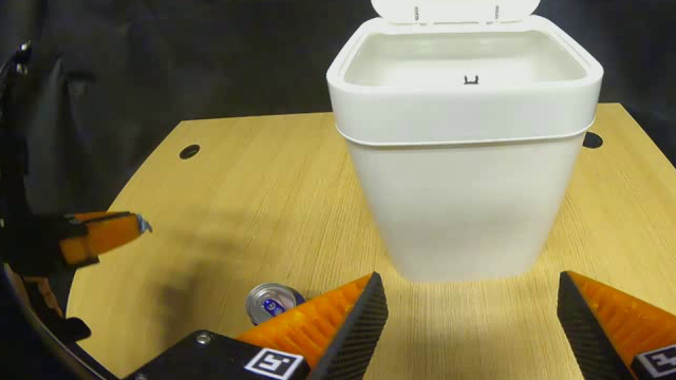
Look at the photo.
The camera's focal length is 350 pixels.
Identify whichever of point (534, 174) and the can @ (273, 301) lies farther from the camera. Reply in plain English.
I think the can @ (273, 301).

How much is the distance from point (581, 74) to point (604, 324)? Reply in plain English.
My estimate is 19 centimetres.

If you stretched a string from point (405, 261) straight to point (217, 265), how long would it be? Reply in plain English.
I'd say 28 centimetres.

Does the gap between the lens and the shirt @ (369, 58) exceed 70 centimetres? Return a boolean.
I'd need a view that shows the shirt, and this one doesn't.

